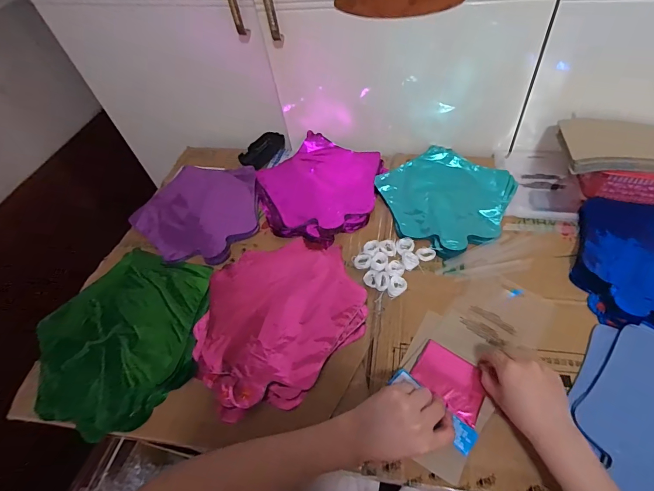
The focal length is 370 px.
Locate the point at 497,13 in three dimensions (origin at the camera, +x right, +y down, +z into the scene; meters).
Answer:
(0.264, -0.356, 0.547)

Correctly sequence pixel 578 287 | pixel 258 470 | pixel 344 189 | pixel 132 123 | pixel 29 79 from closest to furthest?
pixel 258 470 → pixel 578 287 → pixel 344 189 → pixel 29 79 → pixel 132 123

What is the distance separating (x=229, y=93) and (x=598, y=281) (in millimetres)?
1067

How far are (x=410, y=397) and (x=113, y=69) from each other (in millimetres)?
978

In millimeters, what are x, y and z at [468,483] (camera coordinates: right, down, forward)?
(158, 264, 396)

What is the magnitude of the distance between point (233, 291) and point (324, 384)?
203mm

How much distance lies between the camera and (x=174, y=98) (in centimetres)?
104.3

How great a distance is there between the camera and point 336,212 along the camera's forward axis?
64.3 cm

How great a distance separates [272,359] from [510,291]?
1.134 ft

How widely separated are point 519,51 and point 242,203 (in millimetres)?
537

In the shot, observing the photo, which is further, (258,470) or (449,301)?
(449,301)

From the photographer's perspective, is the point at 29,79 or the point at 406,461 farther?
the point at 29,79

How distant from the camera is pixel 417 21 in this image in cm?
57.2

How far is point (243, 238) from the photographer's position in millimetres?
637

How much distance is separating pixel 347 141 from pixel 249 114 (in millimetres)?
555

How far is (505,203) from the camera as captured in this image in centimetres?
61.6

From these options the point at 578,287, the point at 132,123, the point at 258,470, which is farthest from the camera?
the point at 132,123

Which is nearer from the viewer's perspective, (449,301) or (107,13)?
(449,301)

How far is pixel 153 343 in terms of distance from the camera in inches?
20.95

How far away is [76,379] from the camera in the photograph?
522 millimetres

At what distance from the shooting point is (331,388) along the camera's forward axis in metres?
0.476

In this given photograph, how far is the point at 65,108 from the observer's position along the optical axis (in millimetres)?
902

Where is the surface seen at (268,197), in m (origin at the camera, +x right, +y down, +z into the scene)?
(-0.106, -0.089, 0.694)
